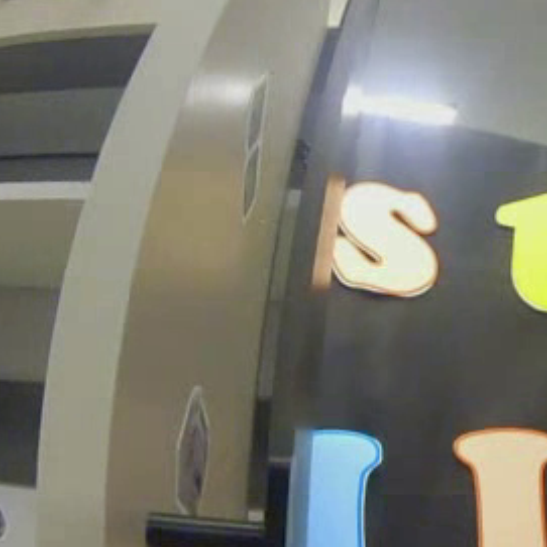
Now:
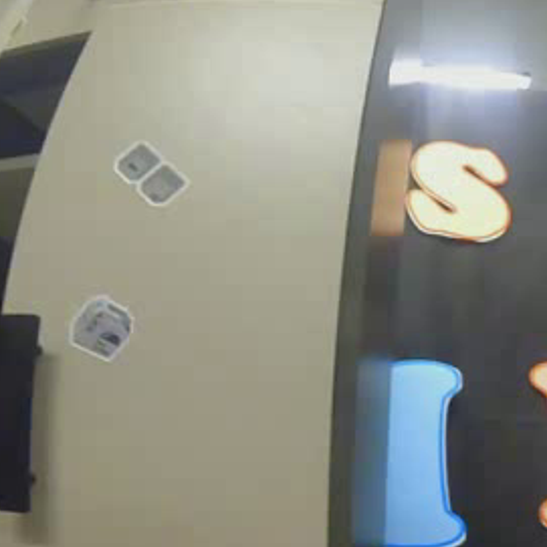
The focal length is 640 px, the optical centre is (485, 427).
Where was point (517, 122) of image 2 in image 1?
[450, 164]
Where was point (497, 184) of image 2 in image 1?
[426, 233]
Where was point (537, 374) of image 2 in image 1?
[462, 445]
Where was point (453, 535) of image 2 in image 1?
out of view
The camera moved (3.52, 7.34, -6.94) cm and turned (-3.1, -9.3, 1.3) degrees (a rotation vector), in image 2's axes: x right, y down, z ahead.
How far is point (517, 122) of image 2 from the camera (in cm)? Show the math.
Same point in image 1: (450, 164)
Lens distortion: too large to triangulate
Depth by eye ≈ 111.9 cm
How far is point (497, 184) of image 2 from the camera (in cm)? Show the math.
Same point in image 1: (426, 233)
Lens distortion: too large to triangulate
Depth by eye ≈ 107.1 cm
